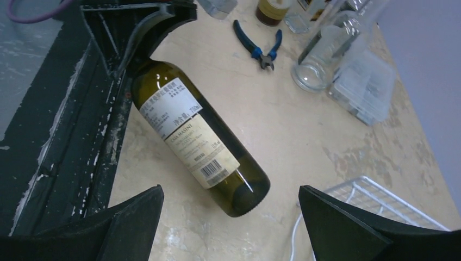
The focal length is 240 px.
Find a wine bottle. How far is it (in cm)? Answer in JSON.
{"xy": [180, 114], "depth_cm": 26.3}
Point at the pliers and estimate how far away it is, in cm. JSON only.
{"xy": [265, 59], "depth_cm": 50.9}
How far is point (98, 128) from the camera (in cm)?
34.5
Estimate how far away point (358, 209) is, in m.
0.097
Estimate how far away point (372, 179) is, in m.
0.481
